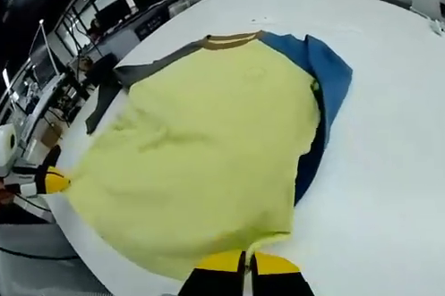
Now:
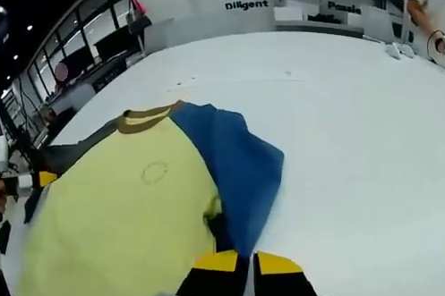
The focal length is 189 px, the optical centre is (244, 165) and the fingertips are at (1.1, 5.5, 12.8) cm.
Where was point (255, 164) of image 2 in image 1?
[338, 75]
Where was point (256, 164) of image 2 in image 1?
[338, 74]
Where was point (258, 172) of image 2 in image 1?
[340, 82]
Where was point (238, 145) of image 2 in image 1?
[326, 59]
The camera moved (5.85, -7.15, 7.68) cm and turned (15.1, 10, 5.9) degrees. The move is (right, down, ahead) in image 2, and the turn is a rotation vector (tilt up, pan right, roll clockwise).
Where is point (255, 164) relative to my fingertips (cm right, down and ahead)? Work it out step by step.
Match in image 1: (338, 75)
Lens distortion: too large to triangulate
Depth ≈ 16.0 cm
Right of the camera = (x - centre x) * depth / focal length = (255 - 244) * 16.0 / 189 = 0.9 cm
Down from the camera = (y - centre y) * depth / focal length = (164 - 165) * 16.0 / 189 = -0.1 cm
Offset = (right, down, depth) - fingertips = (0.9, -0.1, 16.0) - (1.1, 5.5, 12.8) = (-0.2, -5.6, 3.2) cm
Would the fingertips close on that exact spot? no
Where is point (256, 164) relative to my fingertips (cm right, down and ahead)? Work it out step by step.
Match in image 1: (338, 74)
Lens distortion: too large to triangulate
Depth ≈ 16.1 cm
Right of the camera = (x - centre x) * depth / focal length = (256 - 244) * 16.1 / 189 = 1.0 cm
Down from the camera = (y - centre y) * depth / focal length = (164 - 165) * 16.1 / 189 = -0.1 cm
Offset = (right, down, depth) - fingertips = (1.0, -0.1, 16.1) - (1.1, 5.5, 12.8) = (-0.1, -5.6, 3.3) cm
Would the fingertips close on that exact spot? no
